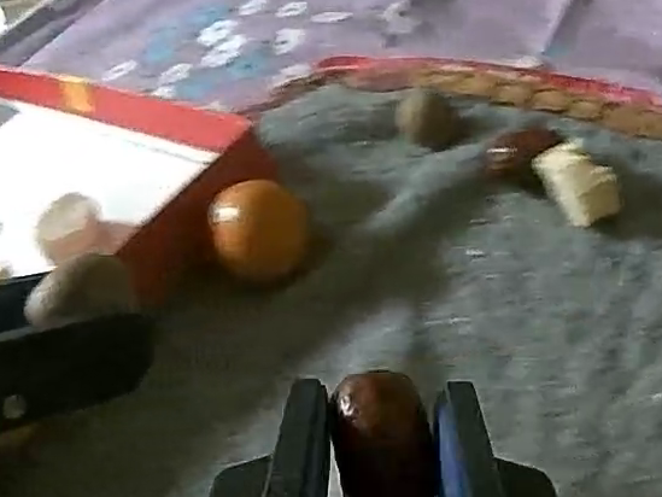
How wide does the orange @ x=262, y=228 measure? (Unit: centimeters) 3.2 cm
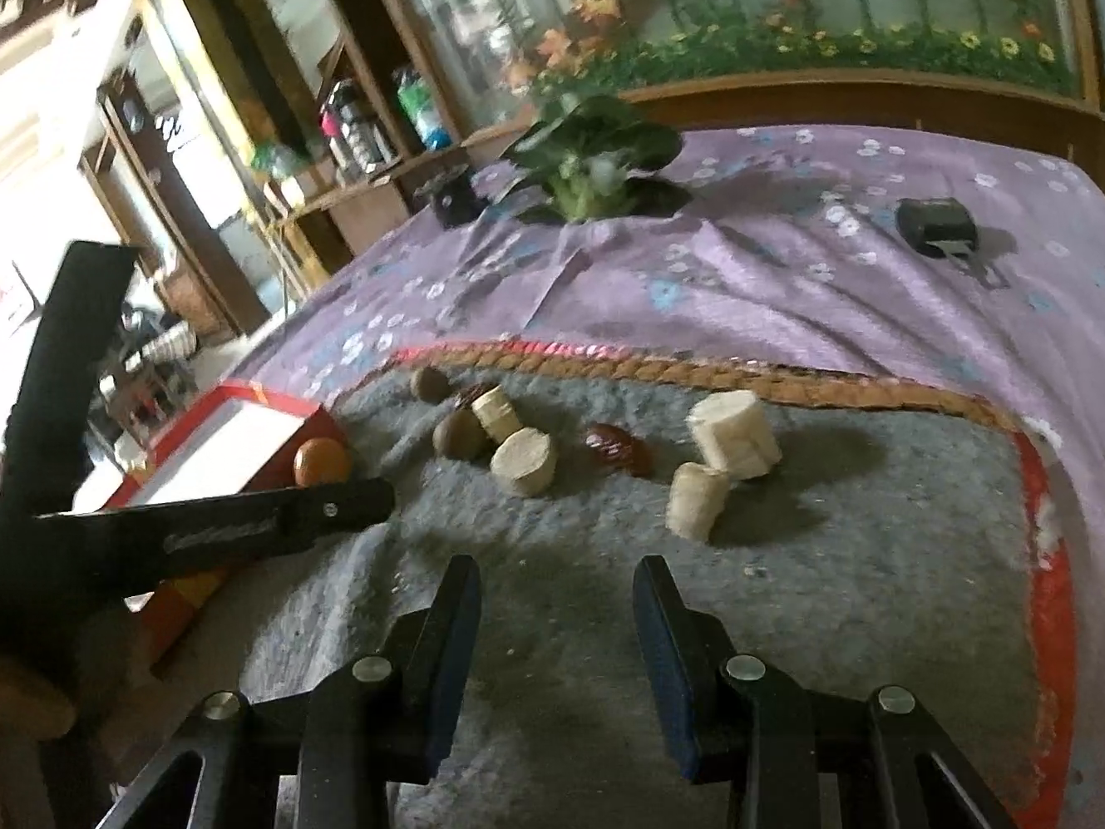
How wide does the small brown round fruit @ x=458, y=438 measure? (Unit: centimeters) 2.5 cm
